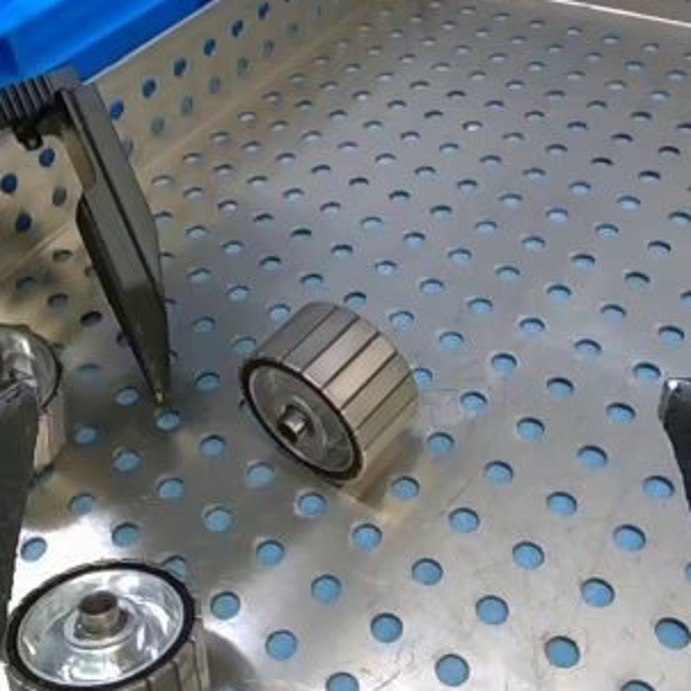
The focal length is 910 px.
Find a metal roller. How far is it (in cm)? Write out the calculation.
Location: (106, 644)
Edges: (12, 688), (207, 660)
Size in the image = sqrt((207 - 12)^2 + (688 - 660)^2) = 197 px
Real size ≈ 3.3 cm
Distance = focal length * real size / size in the image = 910 * 3.3 / 197 = 15.2 cm
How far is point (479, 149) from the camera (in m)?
0.296
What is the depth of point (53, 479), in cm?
22.1
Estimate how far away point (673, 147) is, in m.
0.281
